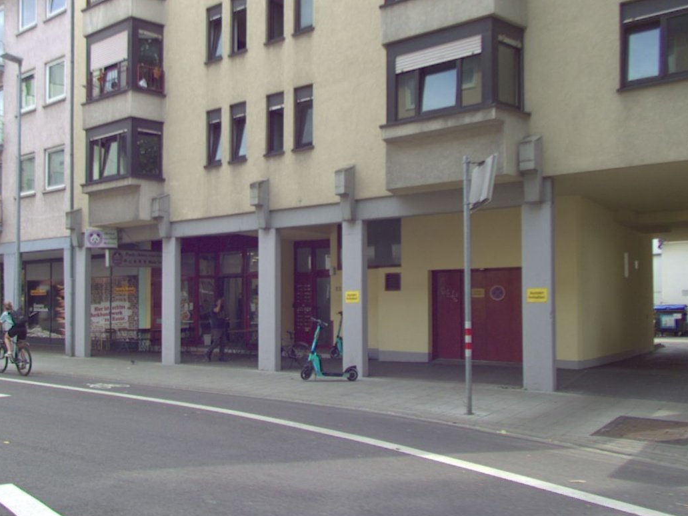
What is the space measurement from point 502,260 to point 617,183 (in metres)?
2.97

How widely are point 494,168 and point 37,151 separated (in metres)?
16.5

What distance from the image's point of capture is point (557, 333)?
12410 millimetres

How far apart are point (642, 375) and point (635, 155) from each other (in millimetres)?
4558

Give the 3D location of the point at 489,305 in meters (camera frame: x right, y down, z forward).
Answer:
(3.19, 1.04, 15.81)

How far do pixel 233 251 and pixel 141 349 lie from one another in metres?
4.88

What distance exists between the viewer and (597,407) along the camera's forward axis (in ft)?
36.6

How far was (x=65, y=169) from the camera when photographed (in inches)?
790

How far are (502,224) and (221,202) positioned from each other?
6532 millimetres

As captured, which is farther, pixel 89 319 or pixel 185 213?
pixel 89 319

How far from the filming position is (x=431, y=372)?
15116 millimetres

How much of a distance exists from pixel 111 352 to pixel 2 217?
6082mm

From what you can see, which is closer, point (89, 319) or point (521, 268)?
point (521, 268)

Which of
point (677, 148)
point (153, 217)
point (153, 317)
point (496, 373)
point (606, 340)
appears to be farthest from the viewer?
point (153, 317)

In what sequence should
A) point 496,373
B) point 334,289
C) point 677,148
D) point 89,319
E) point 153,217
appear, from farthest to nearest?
point 89,319 > point 334,289 > point 153,217 > point 496,373 > point 677,148

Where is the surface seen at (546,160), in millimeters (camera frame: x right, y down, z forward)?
(3444, -1649, 12565)

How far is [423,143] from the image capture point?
13.0 metres

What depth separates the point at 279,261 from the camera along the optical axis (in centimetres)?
1565

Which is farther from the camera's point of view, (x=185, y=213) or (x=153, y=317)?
(x=153, y=317)

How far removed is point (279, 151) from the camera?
16.4 m

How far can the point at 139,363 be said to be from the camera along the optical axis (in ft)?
61.2

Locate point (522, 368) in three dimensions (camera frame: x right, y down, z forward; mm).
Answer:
(3735, 2317, 15167)

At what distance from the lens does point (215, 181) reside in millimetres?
16610
